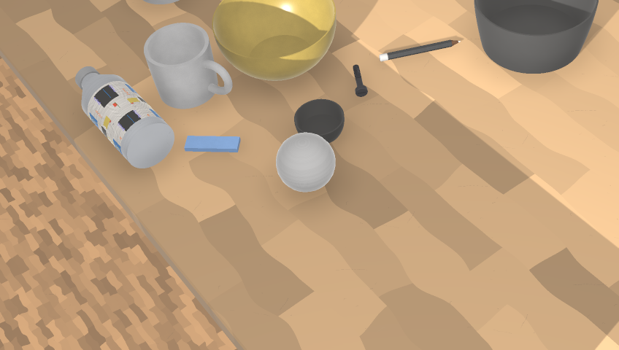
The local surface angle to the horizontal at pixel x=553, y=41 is 84 degrees.
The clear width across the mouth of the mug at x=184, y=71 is 71 millimetres.
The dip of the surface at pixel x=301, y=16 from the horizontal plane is 53 degrees.
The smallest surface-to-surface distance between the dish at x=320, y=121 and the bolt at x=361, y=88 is 37 millimetres.
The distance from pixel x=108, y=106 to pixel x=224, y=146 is 143 millimetres.
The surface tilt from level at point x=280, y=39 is 0 degrees.
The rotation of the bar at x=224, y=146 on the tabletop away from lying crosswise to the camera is 7 degrees.
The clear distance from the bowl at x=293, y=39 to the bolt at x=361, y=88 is 37 millimetres.
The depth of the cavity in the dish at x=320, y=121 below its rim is 21 millimetres.
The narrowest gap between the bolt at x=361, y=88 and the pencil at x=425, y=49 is 30 millimetres.
